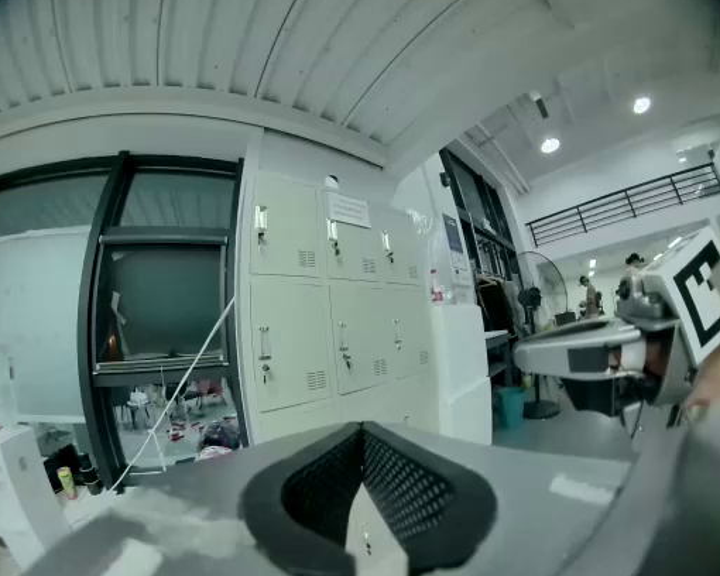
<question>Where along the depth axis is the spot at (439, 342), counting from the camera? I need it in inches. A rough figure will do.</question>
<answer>Roughly 42 in.</answer>
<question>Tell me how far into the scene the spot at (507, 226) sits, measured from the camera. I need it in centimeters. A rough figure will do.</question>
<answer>Roughly 506 cm.</answer>
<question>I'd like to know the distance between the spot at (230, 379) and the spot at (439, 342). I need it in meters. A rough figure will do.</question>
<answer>Roughly 1.24 m.</answer>
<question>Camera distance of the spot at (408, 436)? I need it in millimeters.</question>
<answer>Roughly 82 mm.</answer>
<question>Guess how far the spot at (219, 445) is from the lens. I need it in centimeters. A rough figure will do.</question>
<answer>Roughly 108 cm.</answer>
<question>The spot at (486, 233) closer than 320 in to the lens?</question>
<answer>Yes.</answer>
